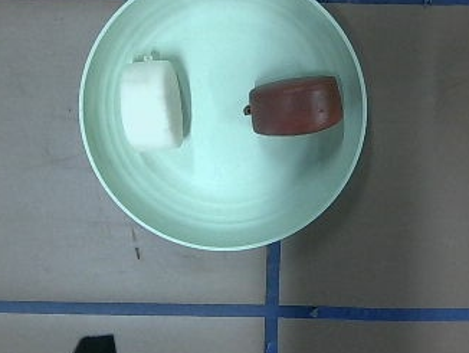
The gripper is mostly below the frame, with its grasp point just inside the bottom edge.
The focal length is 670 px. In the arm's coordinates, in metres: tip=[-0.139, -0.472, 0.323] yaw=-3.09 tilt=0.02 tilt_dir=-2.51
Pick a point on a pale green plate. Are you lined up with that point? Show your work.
Pale green plate: pixel (236, 29)
Spot straight below the gripper: (278, 144)
Offset right in the picture: about -0.028 m
Offset up in the picture: about 0.084 m
Picture right, in the arm's axes = (cos(yaw), sin(yaw)) = (cos(-3.09), sin(-3.09)) = (-0.999, -0.052)
Picture up, in the arm's axes = (-sin(yaw), cos(yaw)) = (0.052, -0.999)
Move = offset right * picture right + offset up * picture up = -0.028 * (-0.999, -0.052) + 0.084 * (0.052, -0.999) = (0.032, -0.082) m
Target = tip + move = (-0.139, -0.472) + (0.032, -0.082) = (-0.107, -0.554) m
Distance to move = sqrt(0.032^2 + (-0.082)^2) = 0.088 m
Lined up (within 0.02 m)? 0.088 >= 0.02, so no
